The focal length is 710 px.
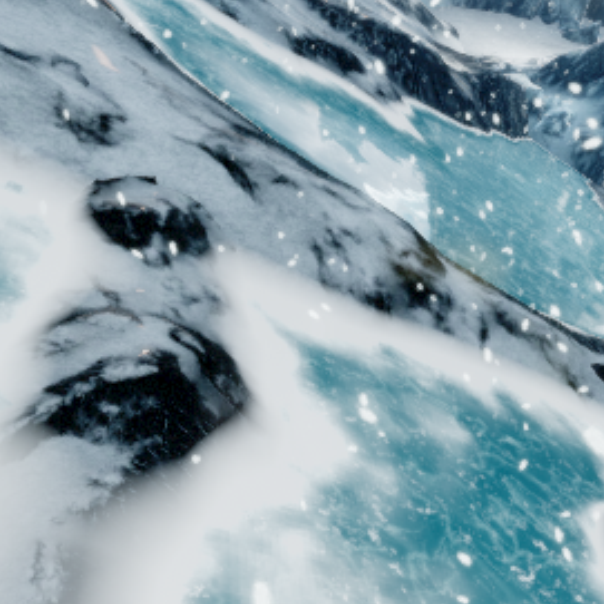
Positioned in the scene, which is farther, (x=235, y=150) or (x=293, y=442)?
(x=235, y=150)

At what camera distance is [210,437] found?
13.8ft

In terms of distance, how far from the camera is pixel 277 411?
494 centimetres

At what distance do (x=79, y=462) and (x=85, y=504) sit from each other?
24 cm

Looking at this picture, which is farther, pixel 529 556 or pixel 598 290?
pixel 598 290

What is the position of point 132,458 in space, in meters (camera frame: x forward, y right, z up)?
(3.73, -0.84, -0.81)

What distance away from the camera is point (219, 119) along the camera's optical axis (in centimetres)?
774

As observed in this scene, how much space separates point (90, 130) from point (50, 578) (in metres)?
4.10

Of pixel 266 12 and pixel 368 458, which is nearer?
pixel 368 458

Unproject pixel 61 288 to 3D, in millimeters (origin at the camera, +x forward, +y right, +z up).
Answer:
(4824, -1459, 44)

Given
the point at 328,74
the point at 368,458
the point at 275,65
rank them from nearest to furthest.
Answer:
the point at 368,458 < the point at 275,65 < the point at 328,74

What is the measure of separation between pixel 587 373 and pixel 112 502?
6.65 metres

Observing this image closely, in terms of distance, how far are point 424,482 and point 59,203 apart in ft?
11.1

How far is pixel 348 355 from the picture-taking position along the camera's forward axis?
6250 millimetres

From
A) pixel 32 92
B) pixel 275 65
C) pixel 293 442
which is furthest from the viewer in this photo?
pixel 275 65

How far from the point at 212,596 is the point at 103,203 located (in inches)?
123

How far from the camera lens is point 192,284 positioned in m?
5.40

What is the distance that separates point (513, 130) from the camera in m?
23.5

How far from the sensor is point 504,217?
1479 centimetres

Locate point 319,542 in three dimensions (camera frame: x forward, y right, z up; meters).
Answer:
(4.27, 0.12, -1.49)

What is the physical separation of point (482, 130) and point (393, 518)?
17191 mm

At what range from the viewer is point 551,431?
23.7 feet

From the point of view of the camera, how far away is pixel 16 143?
5796mm
